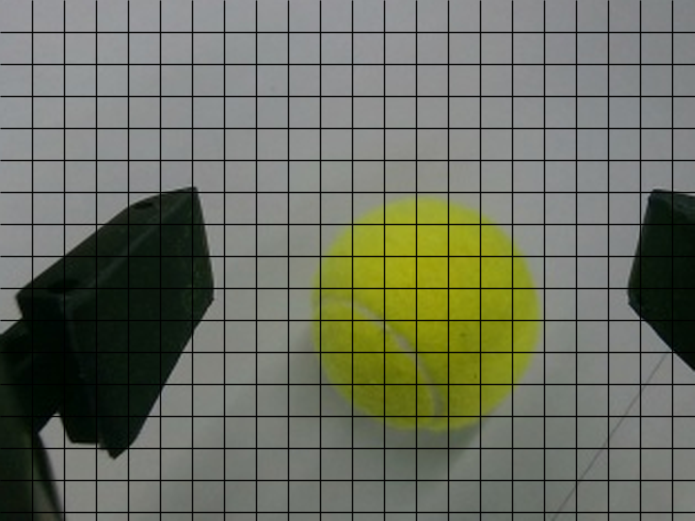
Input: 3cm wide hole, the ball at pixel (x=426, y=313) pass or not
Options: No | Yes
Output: No
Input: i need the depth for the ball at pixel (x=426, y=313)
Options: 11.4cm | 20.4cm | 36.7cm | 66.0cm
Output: 11.4cm
